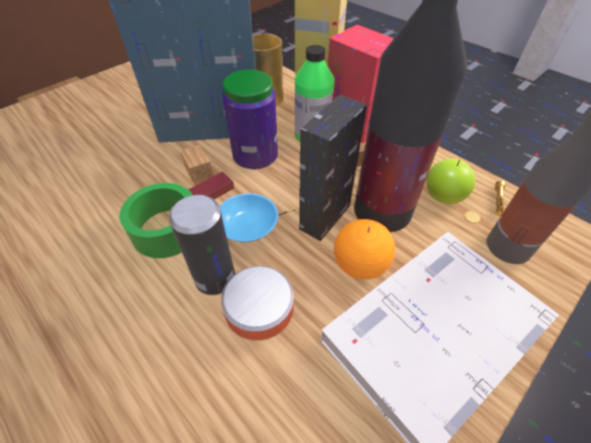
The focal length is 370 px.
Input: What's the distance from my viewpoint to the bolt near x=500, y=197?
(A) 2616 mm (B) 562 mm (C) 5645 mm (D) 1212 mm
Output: (B) 562 mm
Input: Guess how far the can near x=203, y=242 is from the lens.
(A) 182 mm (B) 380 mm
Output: (B) 380 mm
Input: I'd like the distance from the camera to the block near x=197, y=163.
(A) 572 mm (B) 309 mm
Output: (A) 572 mm
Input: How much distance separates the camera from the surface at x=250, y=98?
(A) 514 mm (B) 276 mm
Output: (A) 514 mm
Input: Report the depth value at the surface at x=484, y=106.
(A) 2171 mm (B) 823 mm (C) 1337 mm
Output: (A) 2171 mm
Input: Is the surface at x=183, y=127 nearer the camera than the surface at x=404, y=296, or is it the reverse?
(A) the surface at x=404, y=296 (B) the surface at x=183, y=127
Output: (A) the surface at x=404, y=296
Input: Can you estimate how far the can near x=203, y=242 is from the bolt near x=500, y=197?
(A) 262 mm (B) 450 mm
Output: (B) 450 mm
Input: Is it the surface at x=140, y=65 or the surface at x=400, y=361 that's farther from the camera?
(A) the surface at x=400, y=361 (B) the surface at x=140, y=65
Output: (B) the surface at x=140, y=65
